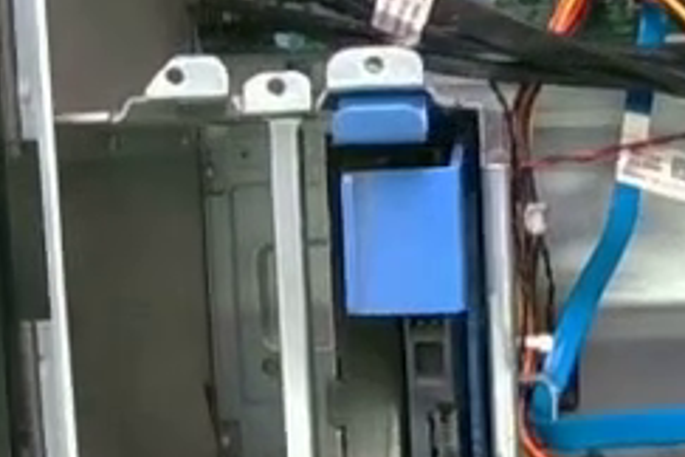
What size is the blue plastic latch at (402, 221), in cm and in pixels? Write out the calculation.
Physical size ≈ 2.6 cm
Edge pixels: (400, 171), (408, 314)
Size in pixels = √((408 - 400)² + (314 - 171)²) = 143 px
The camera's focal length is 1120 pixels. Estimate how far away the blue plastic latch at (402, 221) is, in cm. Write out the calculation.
Distance = focal length · physical size / size in pixels = 1120 · 2.6 / 143 = 20.4 cm
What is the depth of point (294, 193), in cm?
20.5
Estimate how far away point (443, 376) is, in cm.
21.0
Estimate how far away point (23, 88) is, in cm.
19.2
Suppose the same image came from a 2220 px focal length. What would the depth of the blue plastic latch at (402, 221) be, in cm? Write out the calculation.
Distance = focal length · physical size / size in pixels = 2220 · 2.6 / 143 = 40.4 cm
